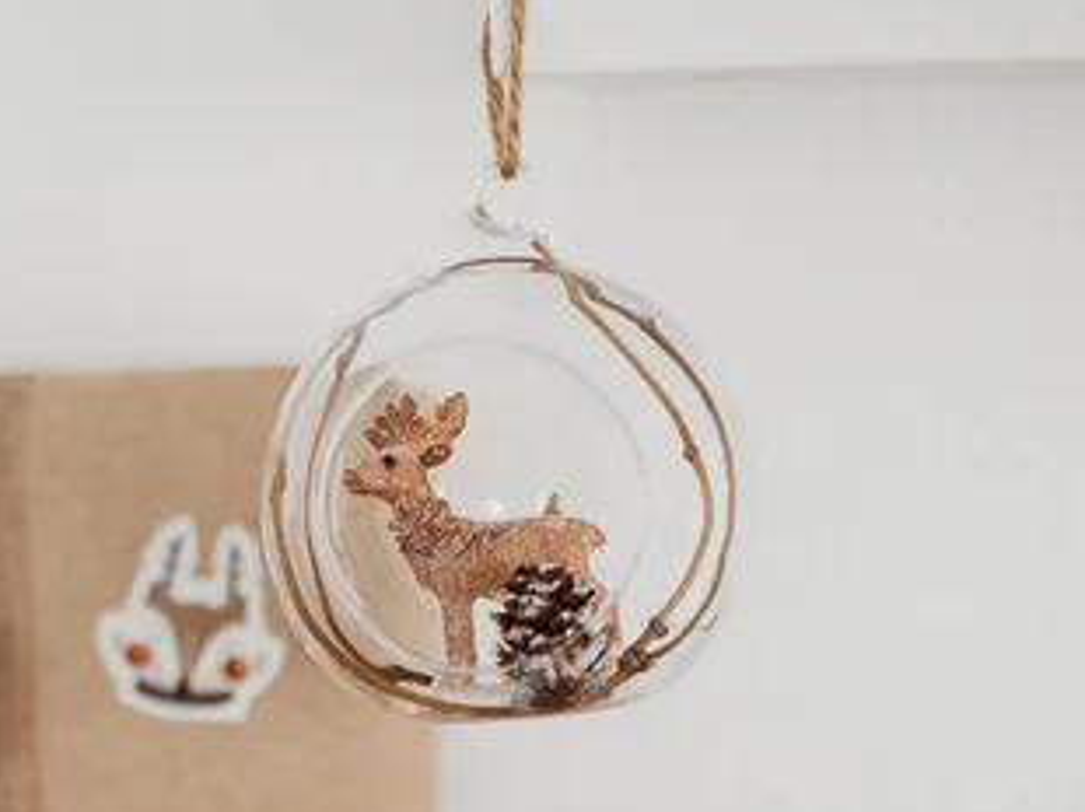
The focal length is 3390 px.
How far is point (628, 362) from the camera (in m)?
0.70
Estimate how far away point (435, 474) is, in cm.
67.6
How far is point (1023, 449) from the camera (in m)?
0.79
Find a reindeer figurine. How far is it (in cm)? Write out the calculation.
Location: (446, 533)
Edges: (372, 425), (509, 579)
Apparent size = √((509 − 372)² + (579 − 425)²) = 206 px
Real size ≈ 4.1 cm
Depth = focal length × real size ÷ apparent size = 3390 × 4.1 ÷ 206 = 67.5 cm
